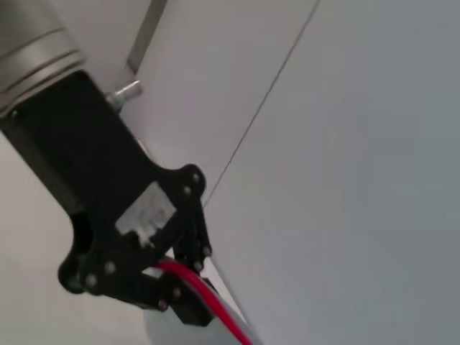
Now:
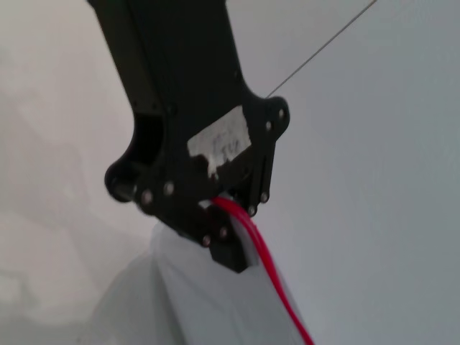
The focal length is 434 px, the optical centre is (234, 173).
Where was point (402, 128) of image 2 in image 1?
[340, 161]
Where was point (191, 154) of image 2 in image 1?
[122, 233]
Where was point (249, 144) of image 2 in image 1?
[174, 209]
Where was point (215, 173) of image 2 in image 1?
[149, 242]
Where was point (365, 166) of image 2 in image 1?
[322, 204]
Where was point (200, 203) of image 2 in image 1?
[144, 272]
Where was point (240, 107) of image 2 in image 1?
[155, 182]
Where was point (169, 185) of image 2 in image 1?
[110, 265]
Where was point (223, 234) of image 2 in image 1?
[177, 294]
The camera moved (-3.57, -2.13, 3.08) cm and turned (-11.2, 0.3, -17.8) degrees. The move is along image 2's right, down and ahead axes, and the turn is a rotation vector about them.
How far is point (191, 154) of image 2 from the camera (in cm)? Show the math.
Match in image 1: (122, 233)
Lens distortion: small
Corrected for the turn = (122, 233) rotated by (11.2, -0.3, 17.8) degrees = (120, 112)
Disparity in x = 120 - 191 = -71 px
Pixels from centre = 120 - 234 = -114 px
Depth = (focal length * move right - pixels from centre * move ahead) / disparity = (434 * (-3.57) - (-114) * 3.08) / (-71) = (-1549.38 - (-351.12)) / (-71) = -1198.26 / (-71) = 16.9 cm
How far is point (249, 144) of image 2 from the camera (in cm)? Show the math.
Match in image 1: (174, 209)
Lens distortion: small
Corrected for the turn = (174, 209) rotated by (11.2, -0.3, 17.8) degrees = (176, 105)
Disparity in x = 176 - 249 = -73 px
Pixels from centre = 176 - 234 = -58 px
Depth = (focal length * move right - pixels from centre * move ahead) / disparity = (434 * (-3.57) - (-58) * 3.08) / (-73) = (-1549.38 - (-178.64)) / (-73) = -1370.74 / (-73) = 18.8 cm
